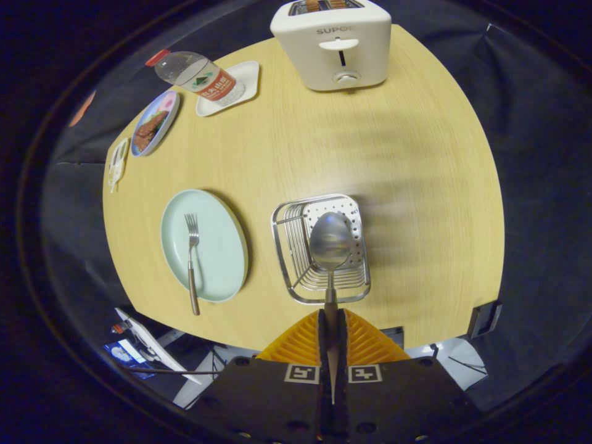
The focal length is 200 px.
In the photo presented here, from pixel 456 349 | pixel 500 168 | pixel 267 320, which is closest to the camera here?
pixel 500 168

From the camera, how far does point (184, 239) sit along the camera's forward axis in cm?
32.4

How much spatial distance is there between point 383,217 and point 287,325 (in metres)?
0.248

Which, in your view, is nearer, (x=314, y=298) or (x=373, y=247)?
(x=373, y=247)

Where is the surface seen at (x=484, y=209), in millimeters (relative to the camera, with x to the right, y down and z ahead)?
(256, -22, 181)

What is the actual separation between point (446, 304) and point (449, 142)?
0.275m

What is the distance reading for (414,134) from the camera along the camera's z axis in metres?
0.204

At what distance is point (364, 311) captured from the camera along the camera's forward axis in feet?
0.805

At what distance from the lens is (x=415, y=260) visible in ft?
0.719

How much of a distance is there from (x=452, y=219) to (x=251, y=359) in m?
0.272

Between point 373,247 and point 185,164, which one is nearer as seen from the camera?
point 373,247

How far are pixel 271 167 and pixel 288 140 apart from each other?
4.9 cm

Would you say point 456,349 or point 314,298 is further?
point 456,349

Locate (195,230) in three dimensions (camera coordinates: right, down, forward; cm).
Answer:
(-17.8, 1.6, 31.3)

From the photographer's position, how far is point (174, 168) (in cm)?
32.7

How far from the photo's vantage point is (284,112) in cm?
25.4

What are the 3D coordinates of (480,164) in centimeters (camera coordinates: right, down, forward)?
(25.1, -9.8, 17.6)

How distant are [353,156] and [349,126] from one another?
0.173ft

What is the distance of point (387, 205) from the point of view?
225mm

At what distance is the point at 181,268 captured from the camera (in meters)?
0.329

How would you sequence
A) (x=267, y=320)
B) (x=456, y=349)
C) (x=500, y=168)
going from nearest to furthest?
1. (x=500, y=168)
2. (x=267, y=320)
3. (x=456, y=349)

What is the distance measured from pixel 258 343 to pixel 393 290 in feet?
0.934

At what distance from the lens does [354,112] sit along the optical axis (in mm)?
225
